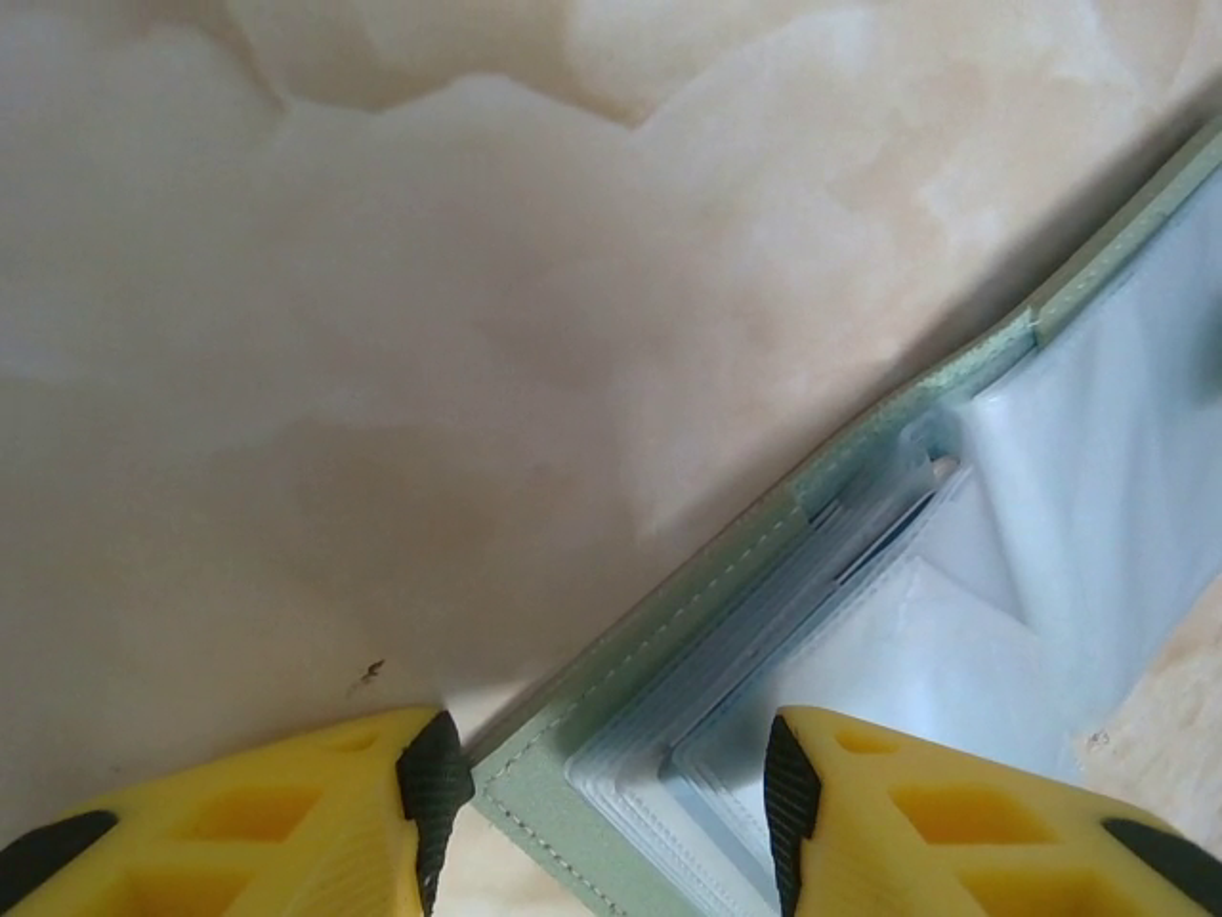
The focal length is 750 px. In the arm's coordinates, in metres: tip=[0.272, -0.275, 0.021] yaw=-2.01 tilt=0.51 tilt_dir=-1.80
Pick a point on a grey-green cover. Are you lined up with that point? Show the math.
Grey-green cover: pixel (524, 791)
Where the gripper would land: (582, 710)
Gap right in the picture ~ -0.008 m
Gap up in the picture ~ -0.011 m
Picture right, in the arm's axes = (cos(yaw), sin(yaw)) = (cos(-2.01), sin(-2.01)) = (-0.425, -0.905)
Picture up, in the arm's axes = (-sin(yaw), cos(yaw)) = (0.905, -0.425)
Move = gap right * picture right + gap up * picture up = -0.008 * (-0.425, -0.905) + (-0.011) * (0.905, -0.425) = (-0.007, 0.012) m
Goal = tip + move = (0.272, -0.275) + (-0.007, 0.012) = (0.265, -0.263) m
Length of the move = sqrt((-0.007)**2 + 0.012**2) = 0.014 m
Lined up (within 0.02 m)? 0.014 < 0.02, so yes
